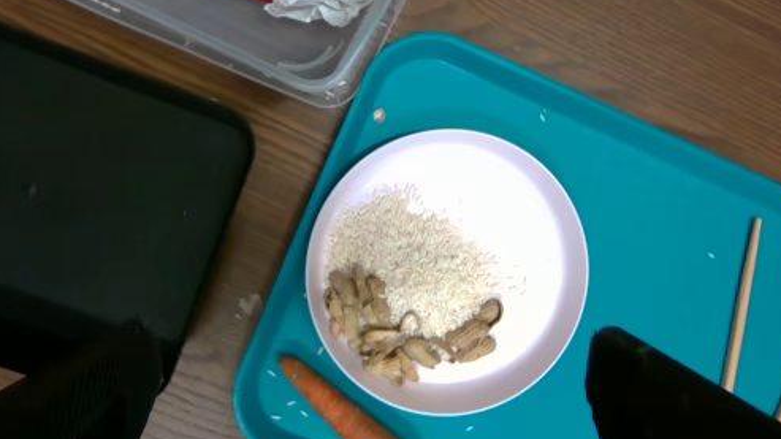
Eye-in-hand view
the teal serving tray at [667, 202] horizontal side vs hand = right
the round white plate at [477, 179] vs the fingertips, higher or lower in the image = higher
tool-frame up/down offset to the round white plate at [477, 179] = 4 in down
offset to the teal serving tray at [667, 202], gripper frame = 8 in right, 4 in down, 10 in forward
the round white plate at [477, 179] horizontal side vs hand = right
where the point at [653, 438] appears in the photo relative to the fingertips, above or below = below
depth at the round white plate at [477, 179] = 14 in
